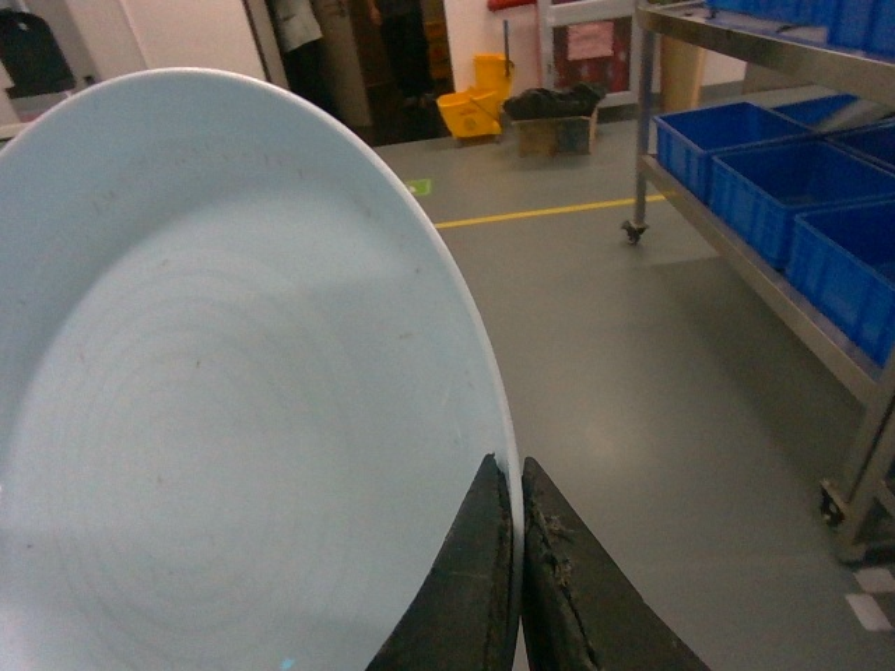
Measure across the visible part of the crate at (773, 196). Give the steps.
Physical size ≈ 36.6 cm
Edges: (729, 224), (846, 152)
Size in the image = √((846 − 729)² + (224 − 152)²) = 137 px
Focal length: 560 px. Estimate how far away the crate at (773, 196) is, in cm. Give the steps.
Depth = focal length × physical size / size in the image = 560 × 36.6 / 137 = 149.6 cm
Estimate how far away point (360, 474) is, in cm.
11.5
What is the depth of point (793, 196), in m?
1.726
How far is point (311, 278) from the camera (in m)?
0.124
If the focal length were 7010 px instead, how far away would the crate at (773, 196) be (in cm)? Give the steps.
Depth = focal length × physical size / size in the image = 7010 × 36.6 / 137 = 1872.7 cm
